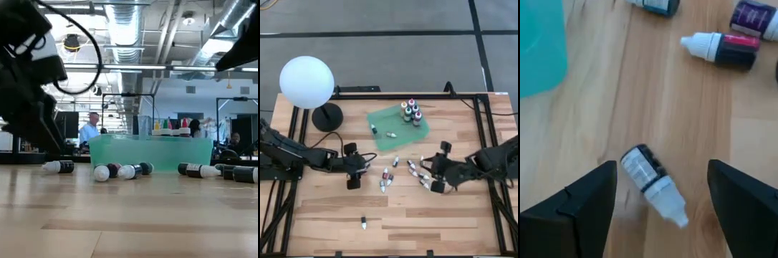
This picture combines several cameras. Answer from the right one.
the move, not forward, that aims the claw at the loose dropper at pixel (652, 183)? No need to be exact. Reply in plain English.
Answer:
0 centimeters left and 1 centimeter down.
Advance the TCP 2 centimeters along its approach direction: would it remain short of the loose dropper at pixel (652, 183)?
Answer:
no
